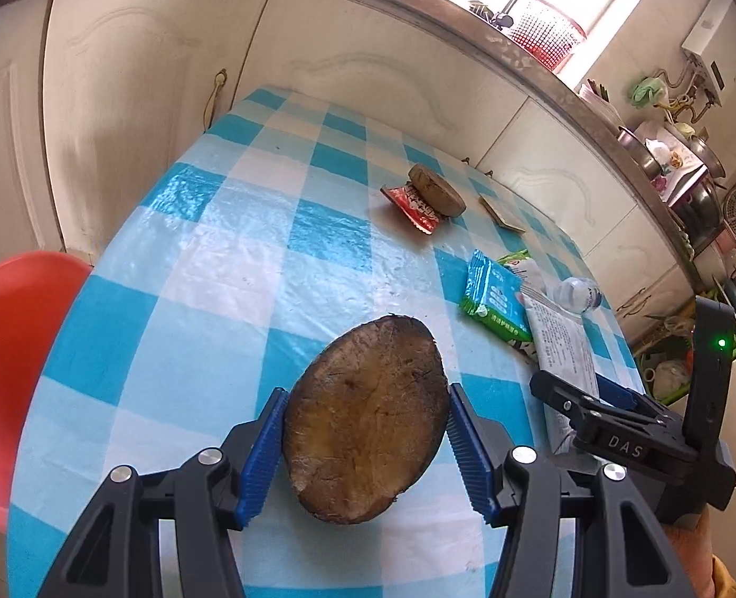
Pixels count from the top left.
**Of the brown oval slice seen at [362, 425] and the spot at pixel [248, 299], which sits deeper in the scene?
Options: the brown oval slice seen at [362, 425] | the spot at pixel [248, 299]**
the spot at pixel [248, 299]

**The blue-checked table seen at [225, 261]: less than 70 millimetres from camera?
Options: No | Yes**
No

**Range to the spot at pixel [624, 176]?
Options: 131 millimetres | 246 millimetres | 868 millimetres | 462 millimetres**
462 millimetres

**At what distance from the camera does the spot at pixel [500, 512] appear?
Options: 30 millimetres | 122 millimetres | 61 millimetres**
61 millimetres

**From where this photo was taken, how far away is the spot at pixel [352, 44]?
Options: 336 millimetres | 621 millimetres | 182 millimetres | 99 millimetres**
336 millimetres

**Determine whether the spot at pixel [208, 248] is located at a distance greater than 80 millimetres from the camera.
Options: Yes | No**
Yes

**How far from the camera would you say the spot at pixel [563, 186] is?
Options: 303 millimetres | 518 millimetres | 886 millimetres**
518 millimetres

